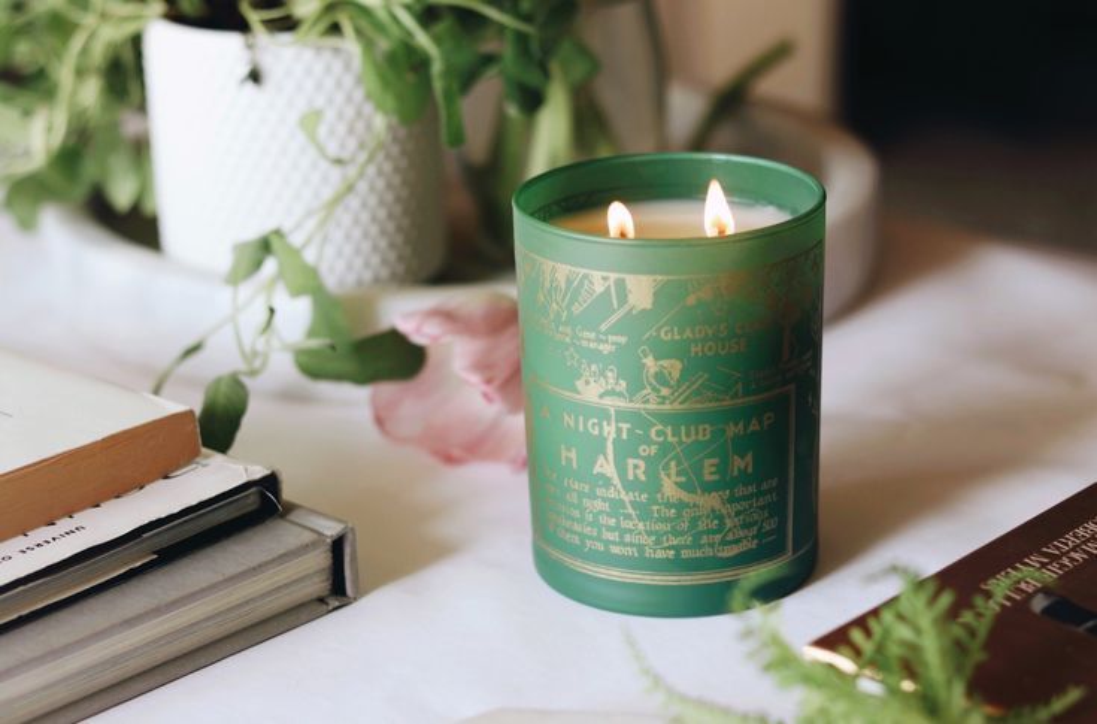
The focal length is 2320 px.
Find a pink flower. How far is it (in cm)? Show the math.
Pixel: (460, 384)
Edge pixels: (448, 462), (473, 294)
Size in pixels = √((473 − 448)² + (462 − 294)²) = 170 px
Physical size ≈ 5.0 cm
Depth = focal length × physical size ÷ size in pixels = 2320 × 5.0 ÷ 170 = 68.2 cm
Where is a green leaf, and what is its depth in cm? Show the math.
Pixel: (363, 360)
Edge pixels: (297, 364), (426, 354)
Size in pixels = √((426 − 297)² + (364 − 354)²) = 129 px
Physical size ≈ 3.8 cm
Depth = focal length × physical size ÷ size in pixels = 2320 × 3.8 ÷ 129 = 68.3 cm
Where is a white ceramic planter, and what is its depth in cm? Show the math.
Pixel: (278, 164)
Edge pixels: (147, 81), (442, 242)
Size in pixels = √((442 − 147)² + (242 − 81)²) = 336 px
Physical size ≈ 11.1 cm
Depth = focal length × physical size ÷ size in pixels = 2320 × 11.1 ÷ 336 = 76.6 cm
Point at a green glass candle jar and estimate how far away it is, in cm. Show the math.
Pixel: (670, 378)
Edge pixels: (670, 154), (675, 615)
Size in pixels = √((675 − 670)² + (615 − 154)²) = 461 px
Physical size ≈ 11.8 cm
Depth = focal length × physical size ÷ size in pixels = 2320 × 11.8 ÷ 461 = 59.4 cm
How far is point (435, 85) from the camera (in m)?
0.71
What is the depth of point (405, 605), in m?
0.63
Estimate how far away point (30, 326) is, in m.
0.83
